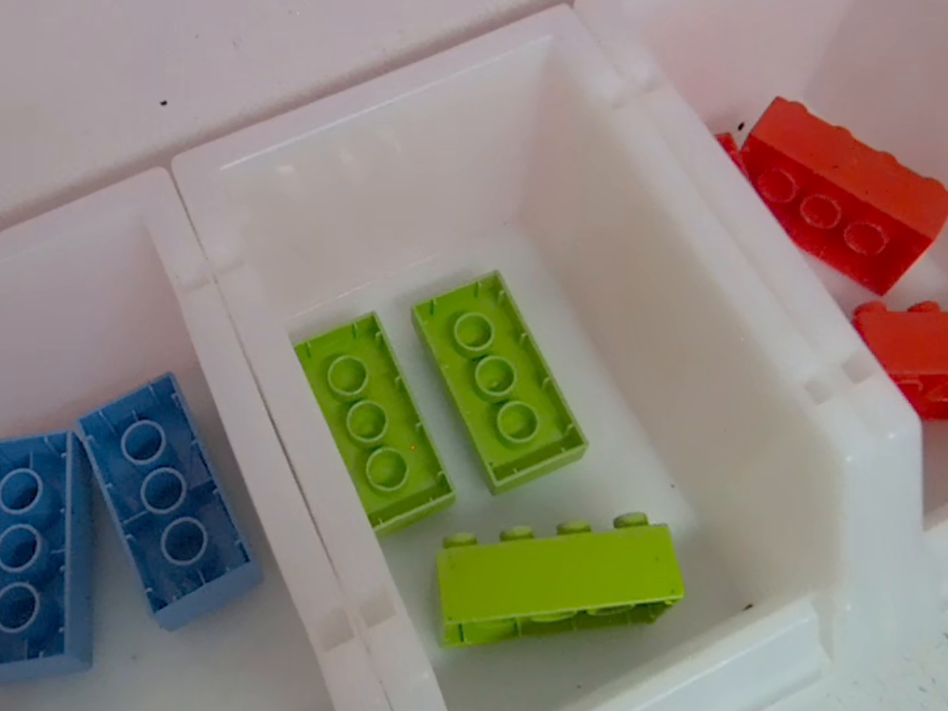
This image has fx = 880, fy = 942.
<question>In this gripper camera view, is the green brick near (499, 384) narrow enough to fit between fingers that open to 2 centimetres? (yes/no)</question>
<answer>no</answer>
<question>Would a person carrying the green brick near (499, 384) over to the blue brick near (194, 565) have to move it toward the right or the left side of the photo?</question>
<answer>left</answer>
<question>Is the blue brick near (194, 565) too wide to be grasped by fingers that can open only to 7.3 centimetres? (yes/no)</question>
<answer>no</answer>
<question>In image coordinates, must the green brick near (499, 384) move up or down to reach the blue brick near (194, 565)?</question>
<answer>down</answer>
